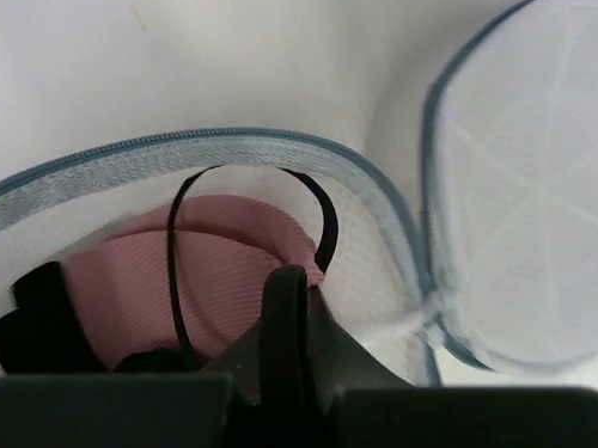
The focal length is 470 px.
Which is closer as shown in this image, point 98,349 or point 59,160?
point 59,160

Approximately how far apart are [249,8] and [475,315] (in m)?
0.18

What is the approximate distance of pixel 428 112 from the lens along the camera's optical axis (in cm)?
21.4

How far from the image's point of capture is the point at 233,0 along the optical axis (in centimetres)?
20.0

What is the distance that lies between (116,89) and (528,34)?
184mm

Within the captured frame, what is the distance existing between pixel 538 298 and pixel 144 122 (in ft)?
0.68

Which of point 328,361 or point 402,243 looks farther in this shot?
point 402,243

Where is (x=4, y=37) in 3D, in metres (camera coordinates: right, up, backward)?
(-0.123, 0.078, -0.196)

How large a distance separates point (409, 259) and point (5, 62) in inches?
7.74

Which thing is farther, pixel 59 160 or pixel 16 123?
pixel 16 123

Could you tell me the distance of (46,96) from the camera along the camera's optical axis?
201 mm

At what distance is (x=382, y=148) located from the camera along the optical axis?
0.21 meters

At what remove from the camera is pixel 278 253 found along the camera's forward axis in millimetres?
172

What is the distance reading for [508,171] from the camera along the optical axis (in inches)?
8.71

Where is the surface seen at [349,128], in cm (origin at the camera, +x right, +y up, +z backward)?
(2.3, 4.3, -21.3)

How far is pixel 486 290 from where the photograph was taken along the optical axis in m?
0.23

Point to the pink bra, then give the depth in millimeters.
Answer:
(223, 263), 181 millimeters

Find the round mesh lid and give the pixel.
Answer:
(557, 186)

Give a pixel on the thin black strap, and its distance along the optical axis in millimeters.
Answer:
[172, 269], 191 millimeters

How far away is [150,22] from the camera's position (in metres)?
0.20
